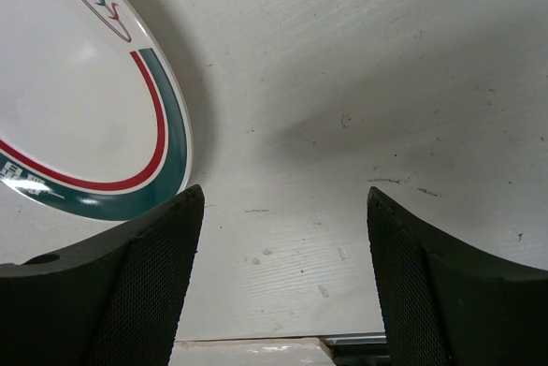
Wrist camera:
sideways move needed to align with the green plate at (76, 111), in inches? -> 5 in to the left
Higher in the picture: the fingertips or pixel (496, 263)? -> the fingertips
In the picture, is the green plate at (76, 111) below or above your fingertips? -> above
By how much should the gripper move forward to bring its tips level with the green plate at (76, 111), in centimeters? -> approximately 6 cm
